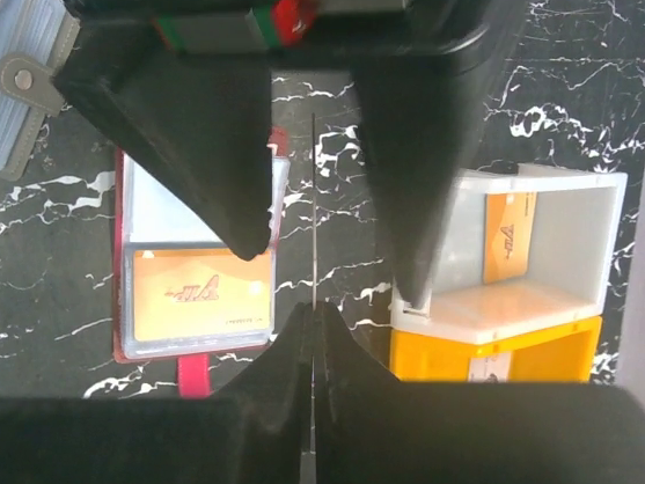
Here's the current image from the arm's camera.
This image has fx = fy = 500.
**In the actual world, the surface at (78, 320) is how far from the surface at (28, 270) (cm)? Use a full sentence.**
Measured point to point, the surface at (78, 320) and the surface at (28, 270) are 4.2 cm apart.

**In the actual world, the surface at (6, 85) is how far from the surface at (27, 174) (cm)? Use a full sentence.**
Measured point to point, the surface at (6, 85) and the surface at (27, 174) are 6.5 cm apart.

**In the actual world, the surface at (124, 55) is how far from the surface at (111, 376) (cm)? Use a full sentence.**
Measured point to point, the surface at (124, 55) and the surface at (111, 376) are 26.2 cm apart.

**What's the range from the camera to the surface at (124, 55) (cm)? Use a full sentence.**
The surface at (124, 55) lies at roughly 12.0 cm from the camera.

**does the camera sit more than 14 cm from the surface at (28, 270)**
yes

